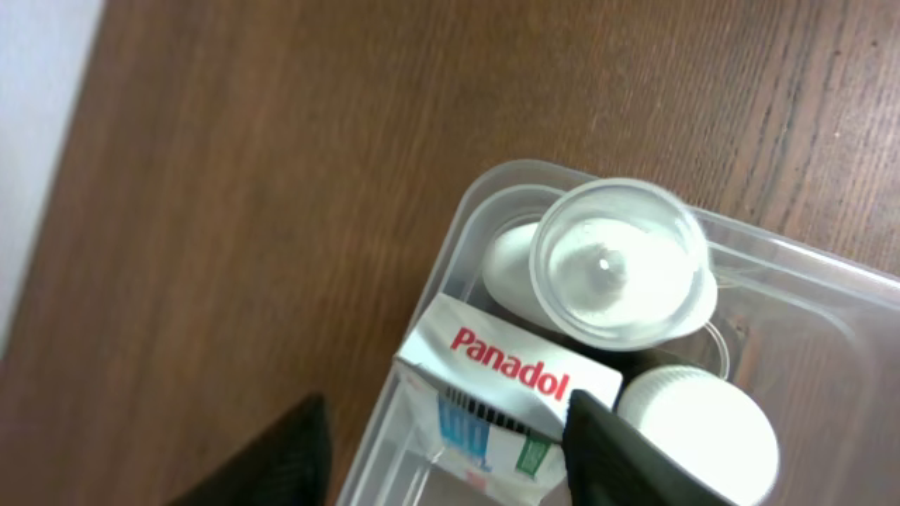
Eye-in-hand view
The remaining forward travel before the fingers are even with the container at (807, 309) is 9 cm.
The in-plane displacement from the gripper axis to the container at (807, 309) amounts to 15 cm right and 4 cm down.
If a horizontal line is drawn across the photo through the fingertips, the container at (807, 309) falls above it.
